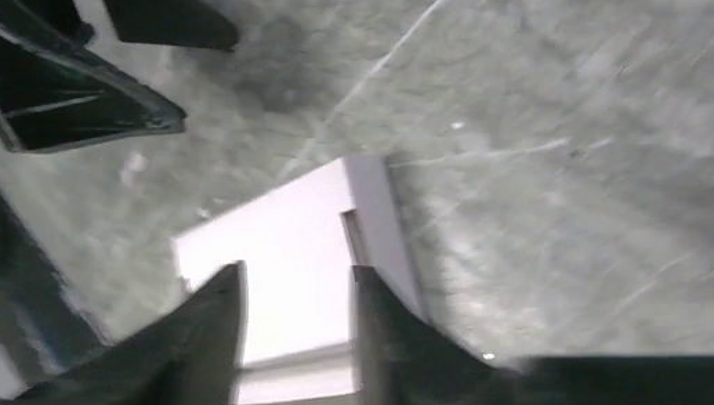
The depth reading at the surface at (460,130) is 256 mm.
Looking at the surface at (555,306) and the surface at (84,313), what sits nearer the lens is the surface at (555,306).
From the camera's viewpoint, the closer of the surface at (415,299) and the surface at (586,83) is the surface at (586,83).
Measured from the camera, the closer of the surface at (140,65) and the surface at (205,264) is the surface at (205,264).
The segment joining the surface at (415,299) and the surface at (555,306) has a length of 62 mm.
